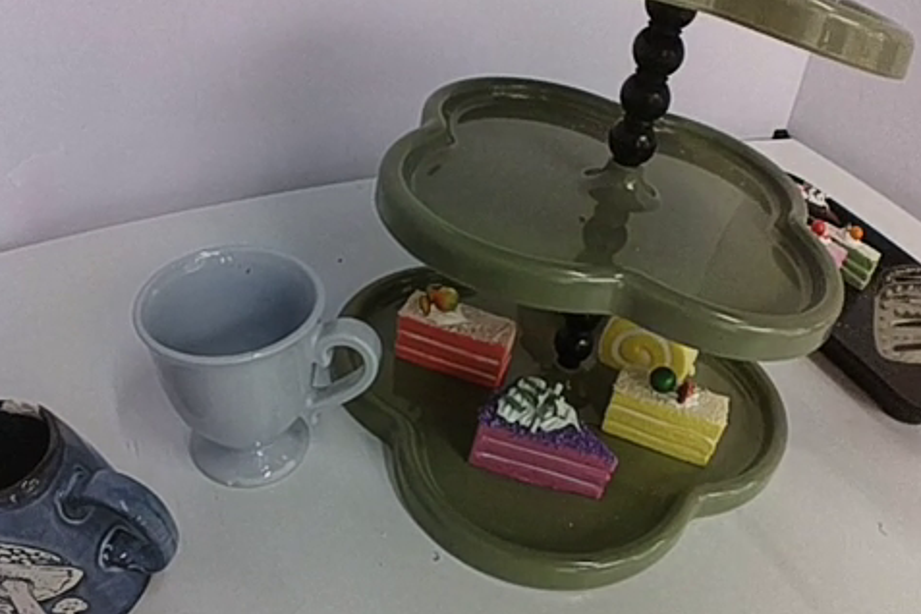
I'm curious, which is larger in real life, the white cup or the purple-and-pink cake at (531, 441)?
(A) the purple-and-pink cake
(B) the white cup
(B)
In terms of the image's left and right, which way does the yellow cake at (647, 418) go to reach the white cup?
(A) left
(B) right
(A)
From this view, does the red cake at (450, 336) appear wider than 10 centimeters?
(A) Yes
(B) No
(B)
